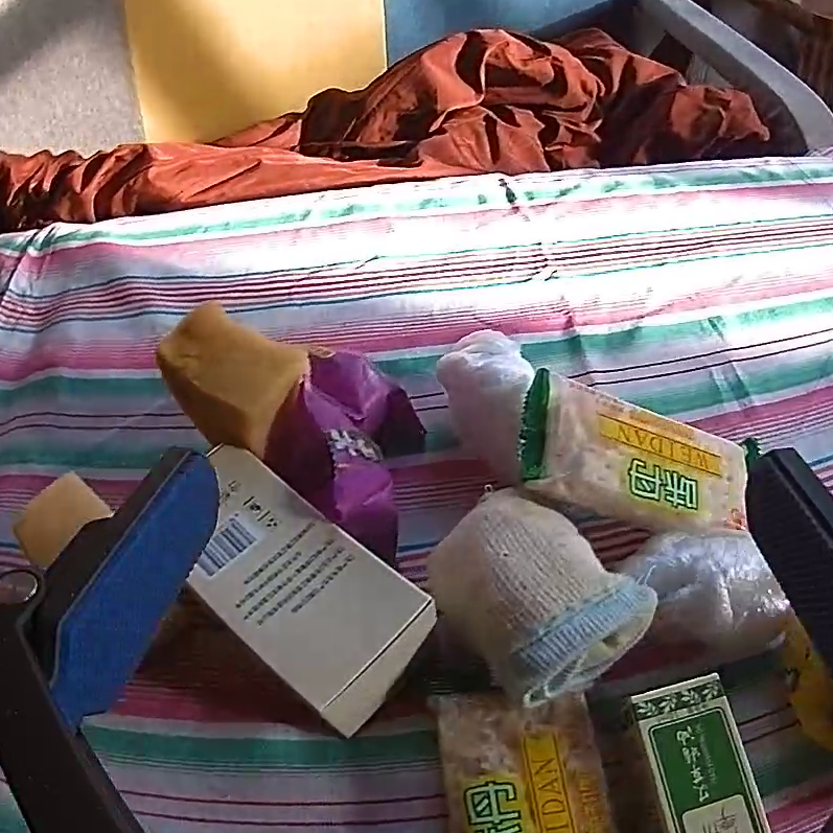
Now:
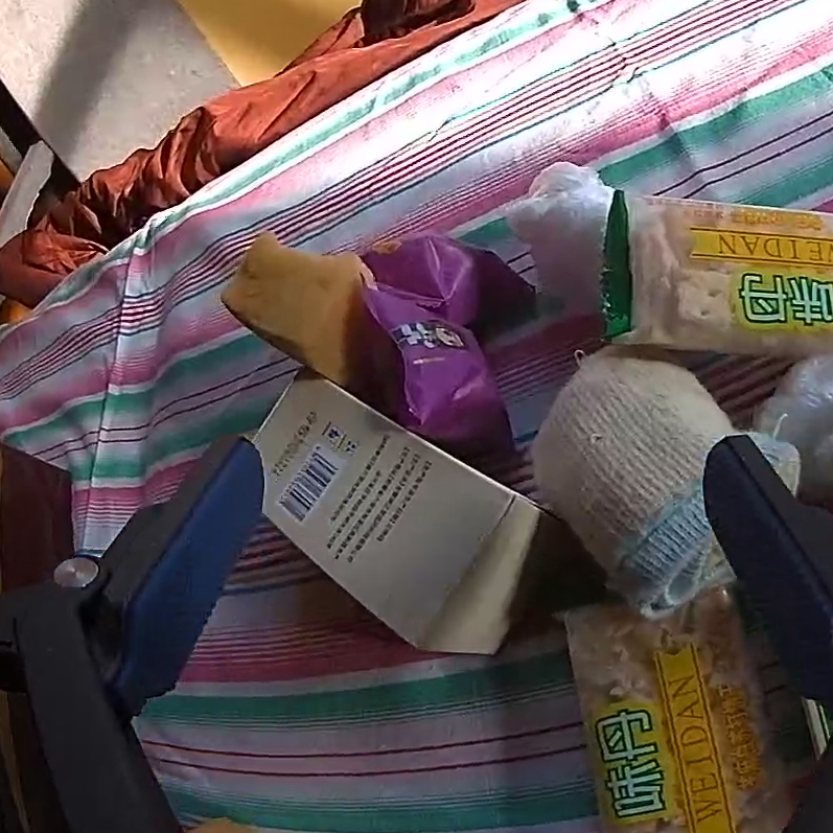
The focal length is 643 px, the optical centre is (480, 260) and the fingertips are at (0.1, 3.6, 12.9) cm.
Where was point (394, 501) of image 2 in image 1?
[312, 581]
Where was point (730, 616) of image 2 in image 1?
[583, 715]
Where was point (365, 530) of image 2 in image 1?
[279, 600]
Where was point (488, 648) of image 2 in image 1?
[356, 722]
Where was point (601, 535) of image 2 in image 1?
[498, 630]
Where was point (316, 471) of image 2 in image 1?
[232, 536]
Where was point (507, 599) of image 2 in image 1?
[393, 680]
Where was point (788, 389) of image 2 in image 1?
[651, 550]
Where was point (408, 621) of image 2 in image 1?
[314, 687]
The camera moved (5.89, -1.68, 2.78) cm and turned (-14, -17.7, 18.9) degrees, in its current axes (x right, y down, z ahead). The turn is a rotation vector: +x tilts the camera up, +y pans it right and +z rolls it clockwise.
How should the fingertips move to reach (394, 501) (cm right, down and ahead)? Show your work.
Same point in image 1: (312, 581)
Lens distortion: large, but it has little effect on this depth
Without the rotation = (312, 581) rotated by (14, 17.7, -18.9) degrees = (595, 404)
Parallax in x = 595 - 394 = 201 px
Pixels from centre = 595 - 480 = 115 px
Depth = (focal length · move right - pixels from centre · move ahead) / parallax = (643 · 5.89 - 115 · 2.78) / 201 = (3787.27 - 319.7) / 201 = 3467.57 / 201 = 17.3 cm
Right of the camera ≈ -2.4 cm
Down from the camera ≈ 6.8 cm
From the fingertips = (right, down, depth) - fingertips = (-2.4, 6.8, 17.3) - (0.1, 3.6, 12.9) = (-2.5, 3.2, 4.4) cm
Would the fingertips close on that exact spot? no
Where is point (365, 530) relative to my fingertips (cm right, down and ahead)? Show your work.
Same point in image 1: (279, 600)
Lens distortion: large, but it has little effect on this depth
Without the rotation = (279, 600) rotated by (14, 17.7, -18.9) degrees = (572, 425)
Parallax in x = 572 - 365 = 207 px
Pixels from centre = 572 - 480 = 92 px
Depth = (focal length · move right - pixels from centre · move ahead) / parallax = (643 · 5.89 - 92 · 2.78) / 207 = (3787.27 - 255.76) / 207 = 3531.51 / 207 = 17.1 cm
Right of the camera ≈ -3.3 cm
Down from the camera ≈ 7.7 cm
From the fingertips = (right, down, depth) - fingertips = (-3.3, 7.7, 17.1) - (0.1, 3.6, 12.9) = (-3.4, 4.1, 4.2) cm
Would the fingertips close on that exact spot? no
